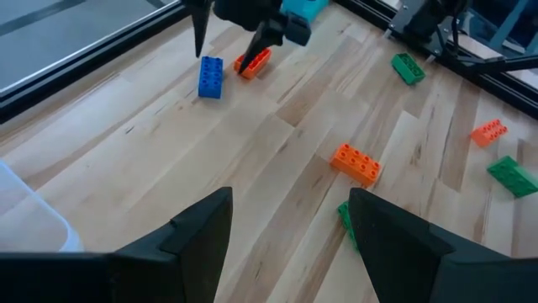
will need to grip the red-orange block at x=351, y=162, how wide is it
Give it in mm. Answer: 35 mm
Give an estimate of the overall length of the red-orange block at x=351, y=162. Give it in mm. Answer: 63 mm
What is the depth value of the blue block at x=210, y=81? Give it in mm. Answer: 389 mm
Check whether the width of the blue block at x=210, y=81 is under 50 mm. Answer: yes
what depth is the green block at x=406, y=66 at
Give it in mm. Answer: 508 mm
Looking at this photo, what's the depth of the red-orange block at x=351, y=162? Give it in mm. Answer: 369 mm
